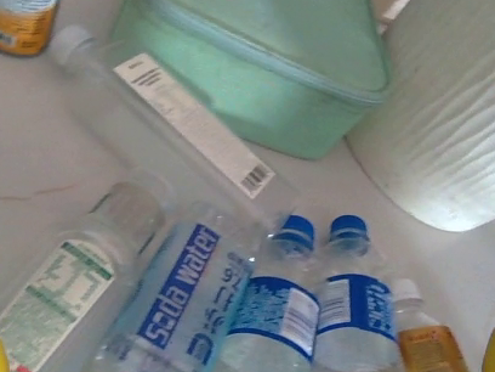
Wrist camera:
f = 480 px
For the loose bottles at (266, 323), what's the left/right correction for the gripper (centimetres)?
right: 1.4 cm
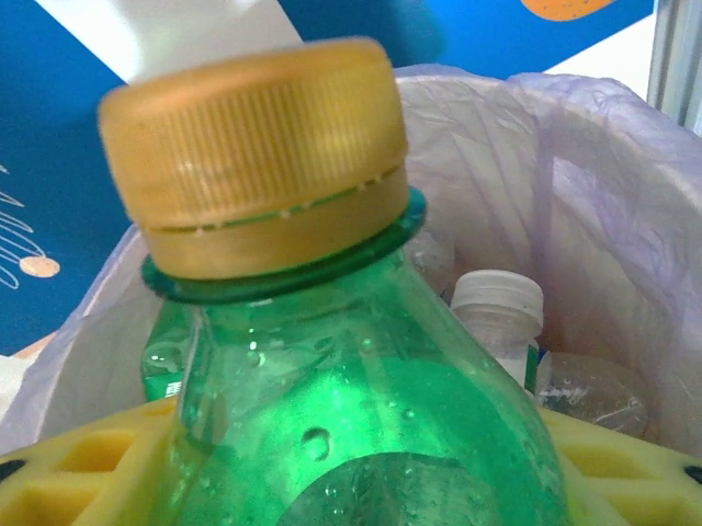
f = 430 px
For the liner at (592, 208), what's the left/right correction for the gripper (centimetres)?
right: 9.0 cm
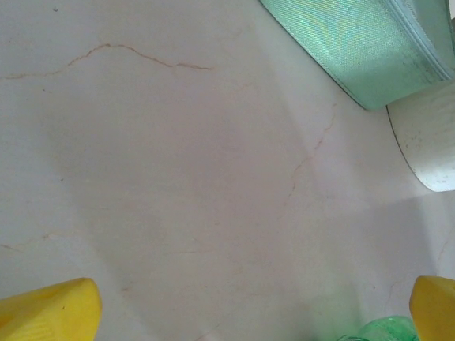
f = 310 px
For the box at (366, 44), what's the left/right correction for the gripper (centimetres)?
right: 10.2 cm
